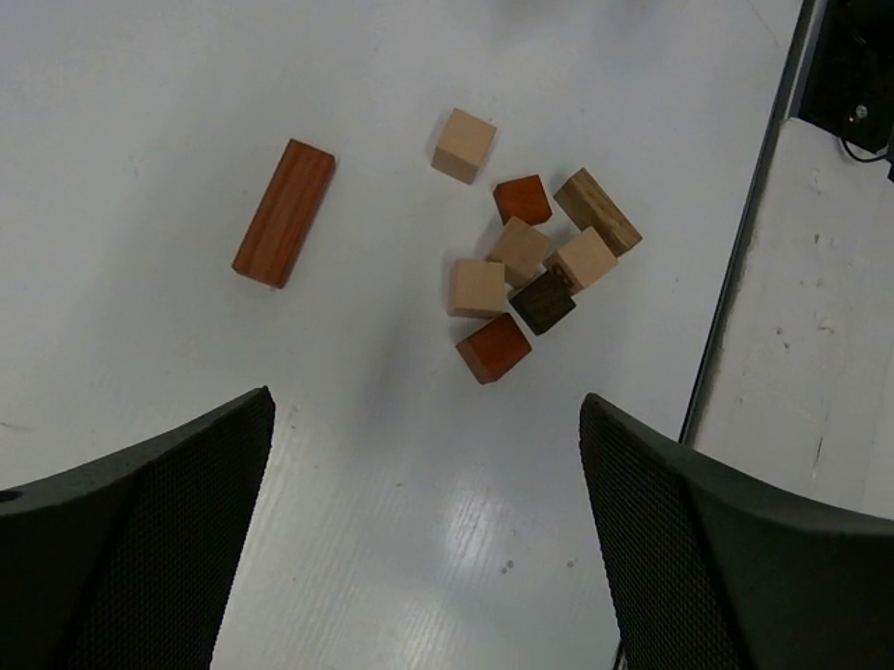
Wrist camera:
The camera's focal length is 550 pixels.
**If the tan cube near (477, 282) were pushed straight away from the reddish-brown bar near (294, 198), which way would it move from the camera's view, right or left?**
right

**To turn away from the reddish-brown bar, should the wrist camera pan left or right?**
right

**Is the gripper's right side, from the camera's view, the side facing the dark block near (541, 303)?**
yes

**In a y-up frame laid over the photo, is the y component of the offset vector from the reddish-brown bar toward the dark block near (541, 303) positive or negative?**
negative

